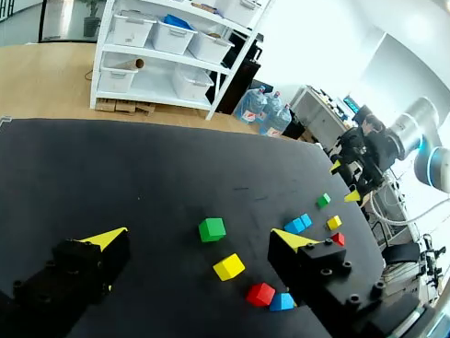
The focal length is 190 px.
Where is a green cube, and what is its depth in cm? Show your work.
Location: (213, 230)
Endpoints: (199, 230), (225, 230)
Apparent span = 225 − 199 = 26 px
Physical span ≈ 4.1 cm
Distance from the camera = focal length × physical span / apparent span = 190 × 4.1 / 26 = 30.0 cm
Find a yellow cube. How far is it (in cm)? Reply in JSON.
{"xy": [229, 267], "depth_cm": 24.9}
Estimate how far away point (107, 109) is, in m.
1.429
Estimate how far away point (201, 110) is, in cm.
198.5
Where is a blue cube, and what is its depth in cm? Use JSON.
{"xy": [282, 301], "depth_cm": 23.1}
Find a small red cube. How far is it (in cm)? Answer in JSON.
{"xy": [259, 297], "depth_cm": 22.9}
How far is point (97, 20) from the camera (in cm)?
196.4
